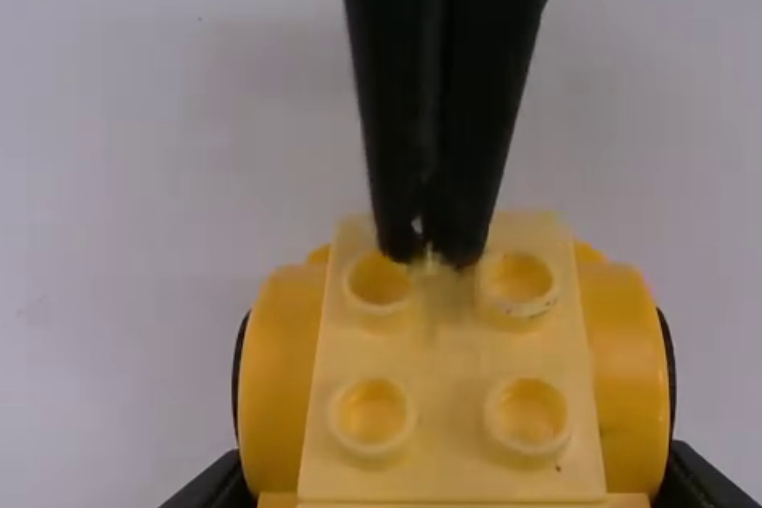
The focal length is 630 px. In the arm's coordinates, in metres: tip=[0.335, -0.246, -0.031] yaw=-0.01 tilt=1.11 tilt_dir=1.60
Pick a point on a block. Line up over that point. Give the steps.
Block: at (454, 393)
Where the gripper would land: (454, 483)
Error right in the image ≈ 0.003 m
Error up in the image ≈ -0.003 m
Image right, in the arm's axes = (cos(yaw), sin(yaw)) = (cos(-0.01), sin(-0.01)) = (1.000, -0.010)
Image up, in the arm's axes = (-sin(yaw), cos(yaw)) = (0.010, 1.000)
Move = error right * image right + error up * image up = 0.003 * (1.000, -0.010) + (-0.003) * (0.010, 1.000) = (0.003, -0.003) m
Target = tip + move = (0.335, -0.246) + (0.003, -0.003) = (0.338, -0.249) m
Length of the move = sqrt(0.003^2 + (-0.003)^2) = 0.004 m
Lined up before moving (within 0.02 m)? 0.004 < 0.02, so yes
